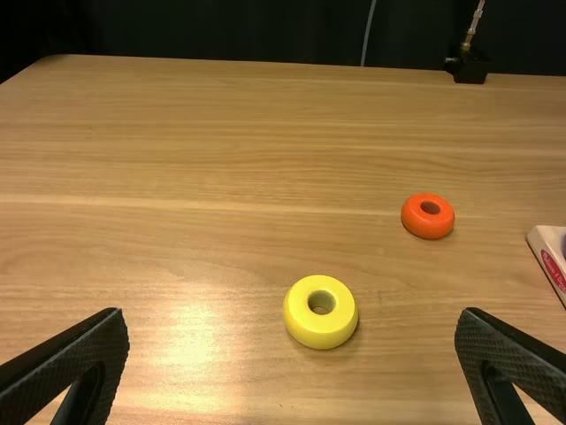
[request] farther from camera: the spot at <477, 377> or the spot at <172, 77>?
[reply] spot at <172, 77>
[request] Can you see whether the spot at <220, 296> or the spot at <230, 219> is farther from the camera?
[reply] spot at <230, 219>
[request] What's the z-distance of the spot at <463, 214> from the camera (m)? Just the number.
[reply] 0.315
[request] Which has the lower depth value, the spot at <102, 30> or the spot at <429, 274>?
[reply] spot at <429, 274>
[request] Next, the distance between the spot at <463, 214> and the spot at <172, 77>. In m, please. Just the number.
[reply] 0.440
